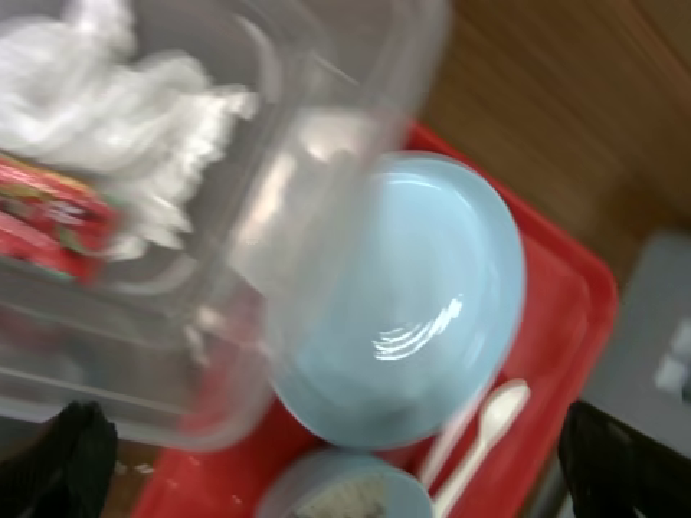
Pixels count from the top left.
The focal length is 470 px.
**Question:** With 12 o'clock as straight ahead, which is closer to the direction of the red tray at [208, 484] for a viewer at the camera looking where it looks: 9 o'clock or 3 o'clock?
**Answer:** 9 o'clock

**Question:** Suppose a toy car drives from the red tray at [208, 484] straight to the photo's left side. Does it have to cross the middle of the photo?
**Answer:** No

